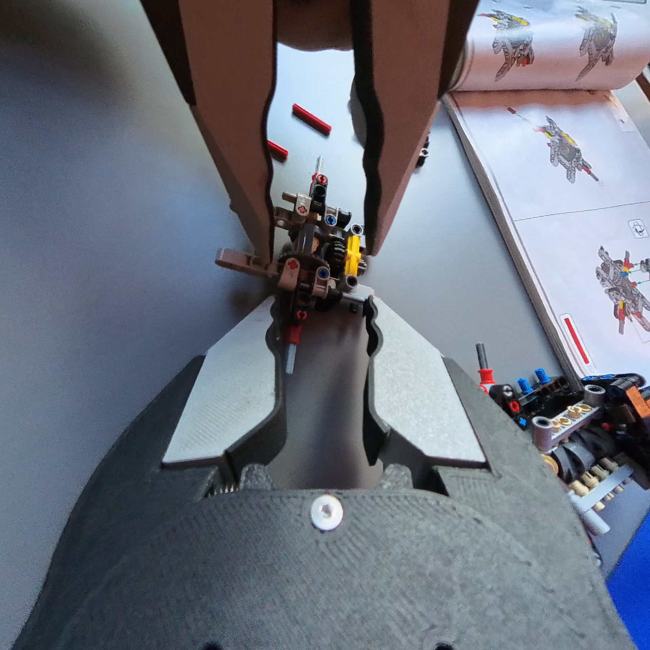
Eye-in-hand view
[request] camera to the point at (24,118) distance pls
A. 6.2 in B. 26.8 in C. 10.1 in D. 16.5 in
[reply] A.
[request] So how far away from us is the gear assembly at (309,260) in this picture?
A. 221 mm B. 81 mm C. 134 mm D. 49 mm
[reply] C.
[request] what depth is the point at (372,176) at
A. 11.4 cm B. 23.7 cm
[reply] A.
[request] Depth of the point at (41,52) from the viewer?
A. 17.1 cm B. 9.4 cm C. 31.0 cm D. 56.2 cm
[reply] A.
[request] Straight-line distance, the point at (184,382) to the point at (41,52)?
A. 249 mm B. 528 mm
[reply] A.
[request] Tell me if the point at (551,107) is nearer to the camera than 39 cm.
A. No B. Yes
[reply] B.
